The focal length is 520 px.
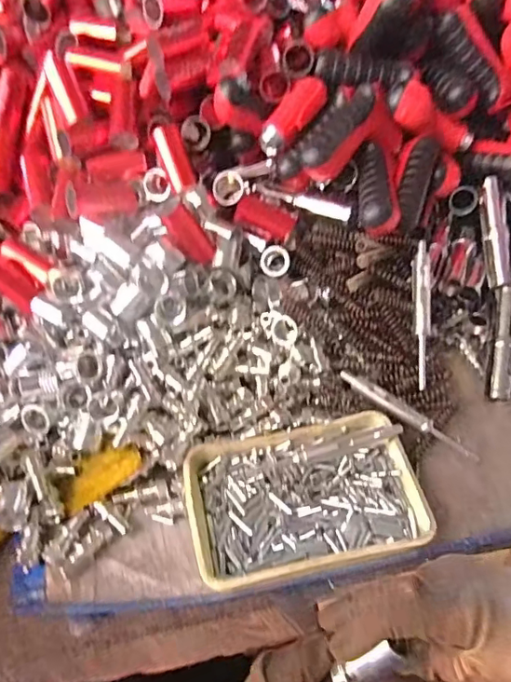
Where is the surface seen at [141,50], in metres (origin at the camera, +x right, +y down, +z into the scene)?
(-0.120, -0.303, 0.596)

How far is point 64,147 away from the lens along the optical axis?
577mm

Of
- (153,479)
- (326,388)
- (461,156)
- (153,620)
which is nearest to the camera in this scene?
(153,620)

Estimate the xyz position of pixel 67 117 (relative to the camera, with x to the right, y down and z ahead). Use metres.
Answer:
(-0.192, -0.224, 0.570)

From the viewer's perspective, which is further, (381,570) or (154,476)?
(154,476)

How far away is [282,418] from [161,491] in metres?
0.139

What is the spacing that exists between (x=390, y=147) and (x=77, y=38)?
0.358 m

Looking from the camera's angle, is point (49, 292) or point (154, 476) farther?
point (49, 292)

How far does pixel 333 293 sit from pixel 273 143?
0.547 feet

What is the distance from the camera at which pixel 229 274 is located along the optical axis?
54.8cm

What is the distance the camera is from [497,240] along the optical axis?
59.1 cm

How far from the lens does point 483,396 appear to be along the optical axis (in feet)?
1.819

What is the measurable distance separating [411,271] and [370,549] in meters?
0.292

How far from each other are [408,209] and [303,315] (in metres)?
0.158

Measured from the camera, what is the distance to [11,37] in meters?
0.663

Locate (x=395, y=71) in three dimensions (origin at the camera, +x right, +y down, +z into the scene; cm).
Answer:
(14.8, -27.7, 57.5)

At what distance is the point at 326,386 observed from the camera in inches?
21.07

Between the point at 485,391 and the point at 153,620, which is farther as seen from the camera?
the point at 485,391

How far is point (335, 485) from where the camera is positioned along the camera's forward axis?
1.512 ft

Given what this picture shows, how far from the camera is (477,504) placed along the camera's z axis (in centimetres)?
47.4

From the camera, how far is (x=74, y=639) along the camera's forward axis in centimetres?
39.9

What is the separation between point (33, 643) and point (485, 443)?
17.90 inches

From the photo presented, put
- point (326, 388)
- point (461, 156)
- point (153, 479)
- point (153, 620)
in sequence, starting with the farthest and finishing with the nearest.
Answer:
point (461, 156) > point (326, 388) > point (153, 479) > point (153, 620)
